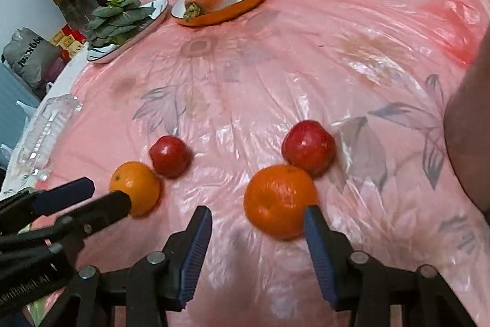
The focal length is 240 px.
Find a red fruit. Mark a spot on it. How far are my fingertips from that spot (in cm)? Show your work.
Where the fingertips would meet: pixel (259, 215), depth ≈ 12.9 cm
Red fruit: pixel (308, 149), depth ≈ 14.7 cm
Ahead = object depth - fingertip depth = 14.7 - 12.9 = 1.8 cm
Right of the fingertips ≈ 3.0 cm
Down from the fingertips ≈ -3.6 cm
Total distance = √(ahead² + right² + down²) = √(1.8² + 3.0² + (-3.6)²) = 5.0 cm
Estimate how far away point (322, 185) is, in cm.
15.1
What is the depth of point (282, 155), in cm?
17.0
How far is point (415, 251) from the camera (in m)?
0.114
